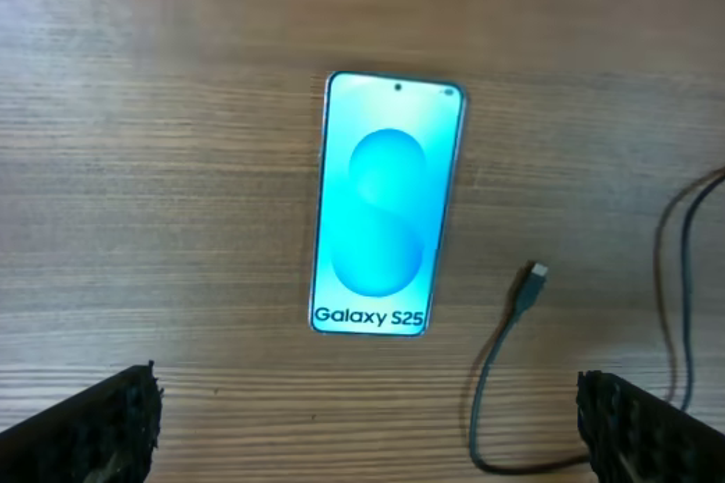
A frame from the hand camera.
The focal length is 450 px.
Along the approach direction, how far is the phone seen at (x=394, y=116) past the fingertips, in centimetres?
16.0
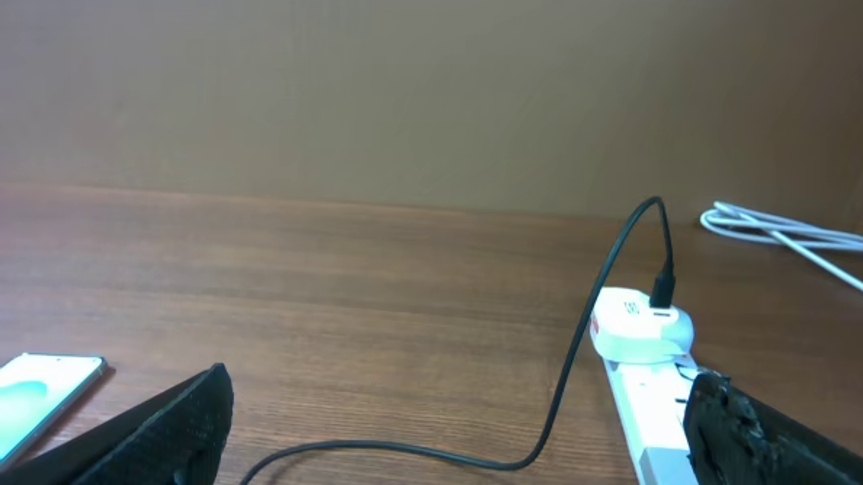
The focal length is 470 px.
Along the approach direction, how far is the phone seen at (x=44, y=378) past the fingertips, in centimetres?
17.5
